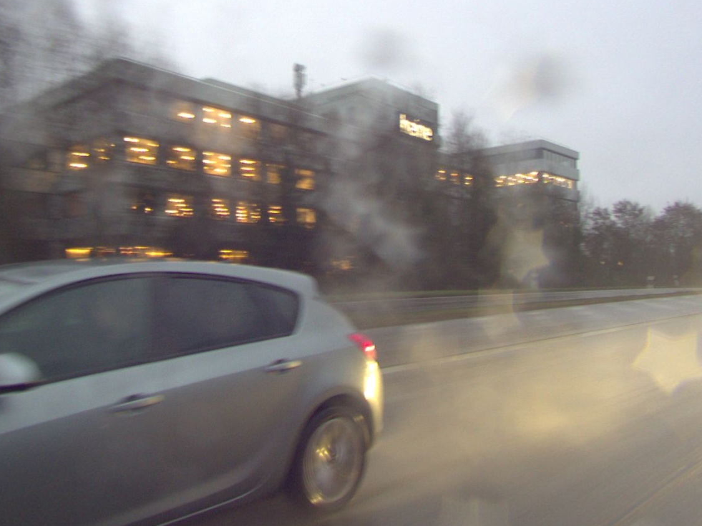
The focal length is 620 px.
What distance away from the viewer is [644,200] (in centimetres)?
8498

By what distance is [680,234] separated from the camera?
85.8m

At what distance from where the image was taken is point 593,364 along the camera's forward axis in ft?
30.0

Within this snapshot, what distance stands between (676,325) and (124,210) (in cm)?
1679

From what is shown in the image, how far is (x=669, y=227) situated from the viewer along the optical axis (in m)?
86.2

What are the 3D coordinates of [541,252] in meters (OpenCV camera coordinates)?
(16.20, -0.89, 57.16)

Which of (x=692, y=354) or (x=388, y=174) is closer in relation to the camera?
(x=692, y=354)

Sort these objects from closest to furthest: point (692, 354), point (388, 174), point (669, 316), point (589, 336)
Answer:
point (692, 354) → point (589, 336) → point (669, 316) → point (388, 174)

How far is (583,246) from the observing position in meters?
62.0

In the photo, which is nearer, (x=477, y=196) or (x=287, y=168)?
(x=287, y=168)

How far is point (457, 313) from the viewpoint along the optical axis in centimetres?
1716

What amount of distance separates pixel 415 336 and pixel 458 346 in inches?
51.5

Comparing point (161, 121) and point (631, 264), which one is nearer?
point (161, 121)

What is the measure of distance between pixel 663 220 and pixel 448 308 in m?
72.7

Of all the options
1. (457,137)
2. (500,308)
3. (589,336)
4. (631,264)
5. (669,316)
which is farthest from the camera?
(631,264)

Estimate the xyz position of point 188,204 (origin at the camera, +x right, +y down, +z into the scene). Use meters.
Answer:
(-7.01, -2.45, 25.96)

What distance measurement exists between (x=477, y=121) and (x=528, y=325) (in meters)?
39.8

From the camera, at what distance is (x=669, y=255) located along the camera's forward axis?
279ft

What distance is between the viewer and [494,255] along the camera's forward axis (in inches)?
1910

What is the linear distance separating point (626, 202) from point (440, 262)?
5082 centimetres

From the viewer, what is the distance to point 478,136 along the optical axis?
50596mm

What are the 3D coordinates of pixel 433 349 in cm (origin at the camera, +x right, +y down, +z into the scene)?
(130, 136, 1051)

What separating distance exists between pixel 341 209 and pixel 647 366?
2902 centimetres
